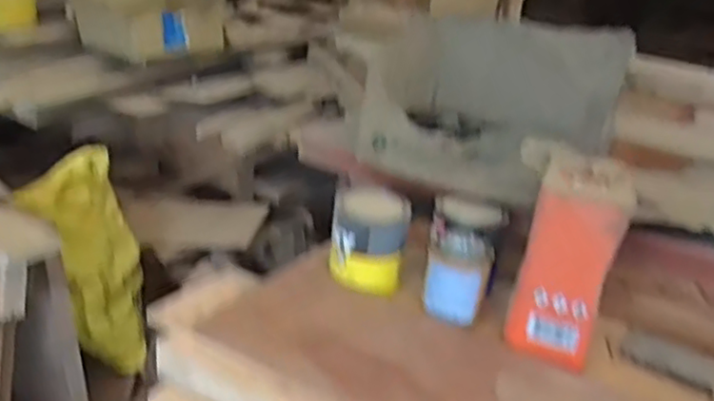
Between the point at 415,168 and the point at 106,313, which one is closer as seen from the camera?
the point at 415,168

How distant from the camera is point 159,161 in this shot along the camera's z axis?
250.2 centimetres

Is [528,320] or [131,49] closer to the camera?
[528,320]

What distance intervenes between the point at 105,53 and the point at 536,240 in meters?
1.777

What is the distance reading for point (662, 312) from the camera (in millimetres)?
951

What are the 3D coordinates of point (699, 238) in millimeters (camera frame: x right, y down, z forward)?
(449, 49, 865)

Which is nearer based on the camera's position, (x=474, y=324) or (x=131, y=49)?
(x=474, y=324)

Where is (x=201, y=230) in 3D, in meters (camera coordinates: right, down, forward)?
(-0.550, 0.106, 2.330)

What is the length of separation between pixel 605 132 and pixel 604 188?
1.429 feet

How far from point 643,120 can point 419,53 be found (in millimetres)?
479

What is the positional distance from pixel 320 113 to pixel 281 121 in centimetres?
16.7

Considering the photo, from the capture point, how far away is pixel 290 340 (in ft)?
2.552

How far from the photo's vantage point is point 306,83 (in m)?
2.272

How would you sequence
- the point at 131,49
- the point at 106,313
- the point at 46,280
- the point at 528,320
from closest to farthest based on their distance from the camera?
the point at 528,320
the point at 46,280
the point at 106,313
the point at 131,49

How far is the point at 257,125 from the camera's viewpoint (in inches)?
83.49

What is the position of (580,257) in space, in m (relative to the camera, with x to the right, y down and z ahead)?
(0.252, 0.064, 0.744)

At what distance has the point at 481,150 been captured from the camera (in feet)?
3.288

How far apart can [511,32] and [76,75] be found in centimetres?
146.0

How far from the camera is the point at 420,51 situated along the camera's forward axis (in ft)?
4.111

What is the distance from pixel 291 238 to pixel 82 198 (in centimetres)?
65.7

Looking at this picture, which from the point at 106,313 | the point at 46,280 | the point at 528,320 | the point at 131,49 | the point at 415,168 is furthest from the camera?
the point at 131,49

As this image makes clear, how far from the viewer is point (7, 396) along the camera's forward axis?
4.848 ft

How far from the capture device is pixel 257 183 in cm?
234.8
